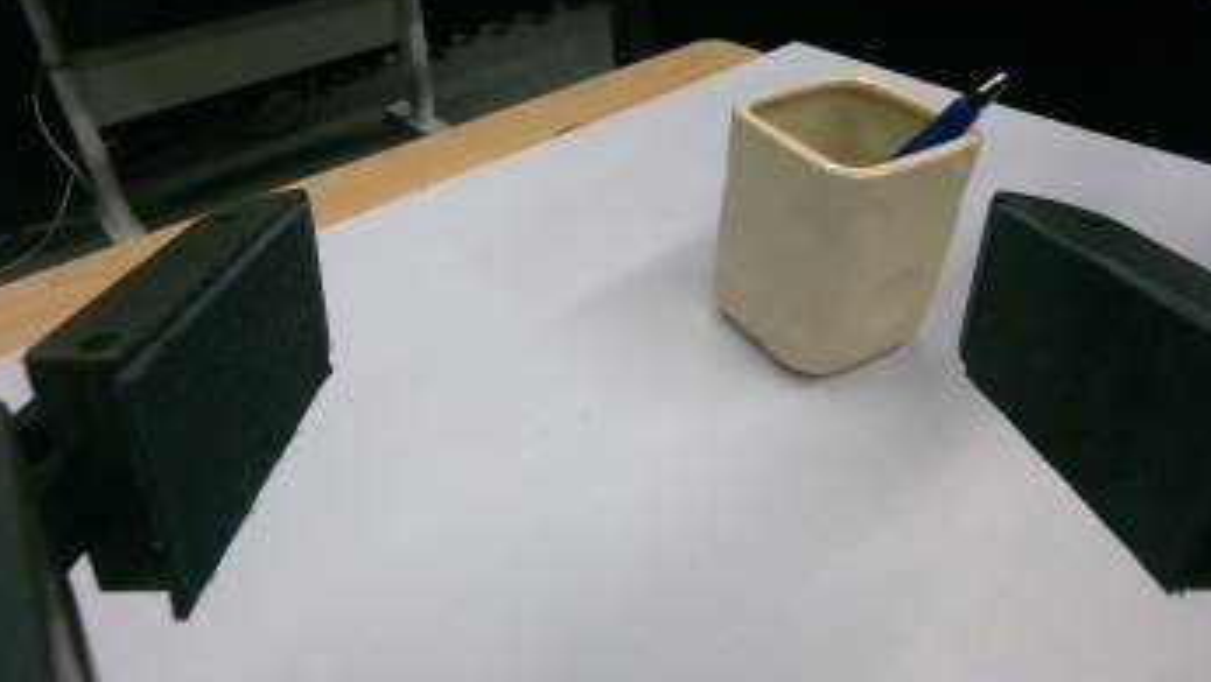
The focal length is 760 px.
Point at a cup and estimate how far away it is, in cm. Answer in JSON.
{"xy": [834, 215], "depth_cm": 28.8}
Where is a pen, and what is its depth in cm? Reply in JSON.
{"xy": [960, 113], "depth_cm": 30.6}
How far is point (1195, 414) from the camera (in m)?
0.069
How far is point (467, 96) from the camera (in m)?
2.185
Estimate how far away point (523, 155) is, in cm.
52.4
